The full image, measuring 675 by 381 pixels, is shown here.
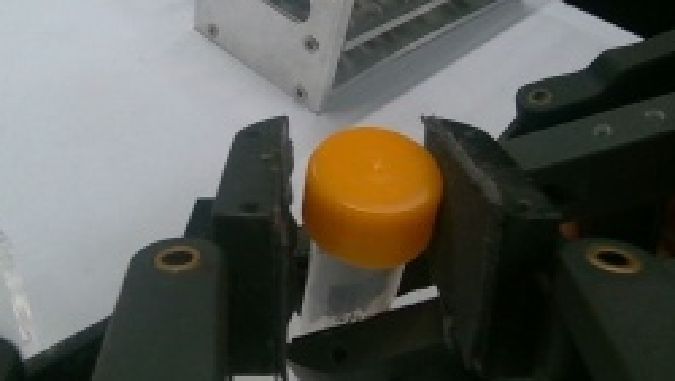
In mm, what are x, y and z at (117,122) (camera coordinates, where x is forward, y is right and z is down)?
(273, -106, -32)

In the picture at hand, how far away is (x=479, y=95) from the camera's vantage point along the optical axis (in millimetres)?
351

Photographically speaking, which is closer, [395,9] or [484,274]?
[484,274]

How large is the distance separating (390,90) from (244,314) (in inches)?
10.65

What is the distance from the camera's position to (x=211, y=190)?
256 millimetres

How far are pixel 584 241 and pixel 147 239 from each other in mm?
190

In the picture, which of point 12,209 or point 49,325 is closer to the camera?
point 49,325

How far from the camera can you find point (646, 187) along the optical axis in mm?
129

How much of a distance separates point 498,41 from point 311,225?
0.35 meters

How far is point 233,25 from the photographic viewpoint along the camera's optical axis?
317 mm

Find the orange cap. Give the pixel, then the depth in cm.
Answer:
(373, 195), 9.3 cm

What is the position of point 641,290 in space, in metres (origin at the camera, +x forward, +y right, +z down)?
(0.067, 0.033, 0.011)

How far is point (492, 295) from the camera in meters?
0.08

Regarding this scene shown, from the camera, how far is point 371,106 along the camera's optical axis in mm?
324

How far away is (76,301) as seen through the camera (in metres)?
0.21

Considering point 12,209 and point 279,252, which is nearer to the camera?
point 279,252

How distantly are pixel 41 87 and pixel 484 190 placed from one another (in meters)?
0.26

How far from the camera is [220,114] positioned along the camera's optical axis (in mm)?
293
